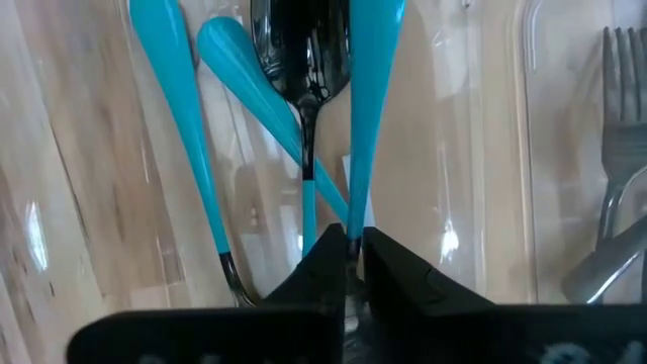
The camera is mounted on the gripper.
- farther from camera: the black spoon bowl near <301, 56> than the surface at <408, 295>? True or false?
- True
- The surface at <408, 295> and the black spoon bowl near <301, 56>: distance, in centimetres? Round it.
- About 10 cm, straight-line.
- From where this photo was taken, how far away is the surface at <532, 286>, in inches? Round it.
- About 6 in from the camera.
